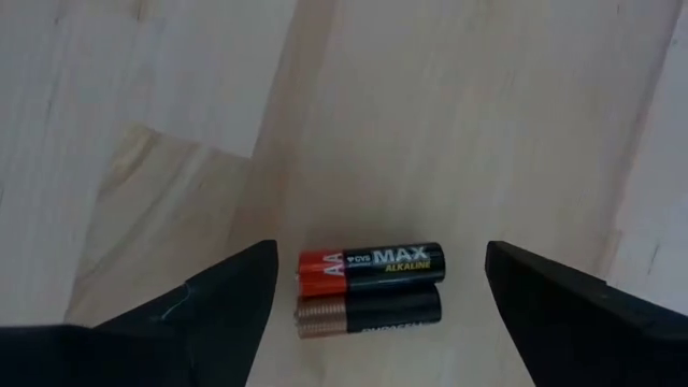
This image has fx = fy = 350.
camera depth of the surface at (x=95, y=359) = 1.6 inches.
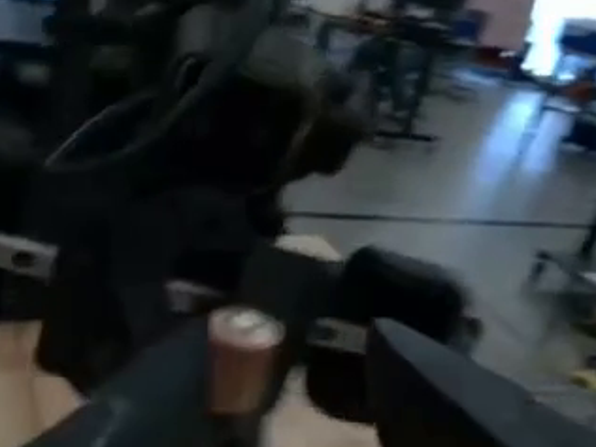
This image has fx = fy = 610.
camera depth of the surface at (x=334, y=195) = 139.2 inches.
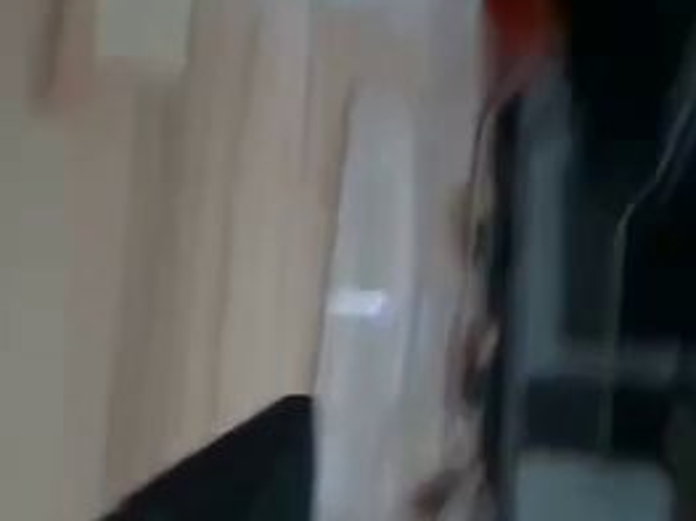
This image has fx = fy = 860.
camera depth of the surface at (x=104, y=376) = 12.4 inches.
